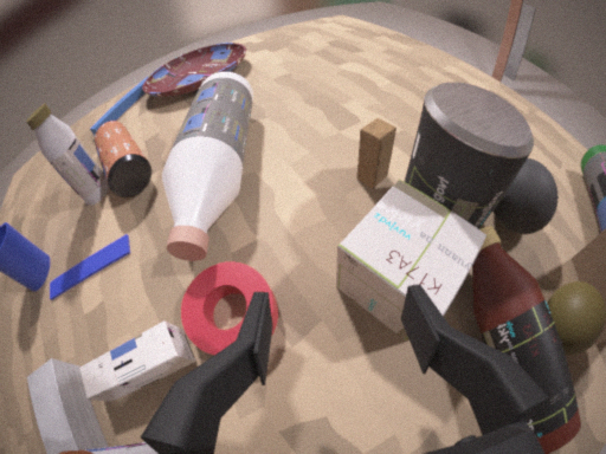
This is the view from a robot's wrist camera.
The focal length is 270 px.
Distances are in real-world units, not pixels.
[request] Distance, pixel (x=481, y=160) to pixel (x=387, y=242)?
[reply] around 6.7 centimetres
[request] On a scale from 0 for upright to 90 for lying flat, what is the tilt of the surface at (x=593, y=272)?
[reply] around 0°
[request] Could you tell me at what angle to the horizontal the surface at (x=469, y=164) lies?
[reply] around 90°
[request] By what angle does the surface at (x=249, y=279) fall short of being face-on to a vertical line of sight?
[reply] around 0°
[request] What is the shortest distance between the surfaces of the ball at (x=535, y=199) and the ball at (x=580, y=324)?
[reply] around 5.1 centimetres
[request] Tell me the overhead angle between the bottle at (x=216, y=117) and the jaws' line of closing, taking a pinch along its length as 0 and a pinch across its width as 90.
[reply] around 88°
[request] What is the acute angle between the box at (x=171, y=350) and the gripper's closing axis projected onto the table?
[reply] around 31°
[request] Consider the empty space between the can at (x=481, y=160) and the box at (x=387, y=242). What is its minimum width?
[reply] around 0.6 centimetres
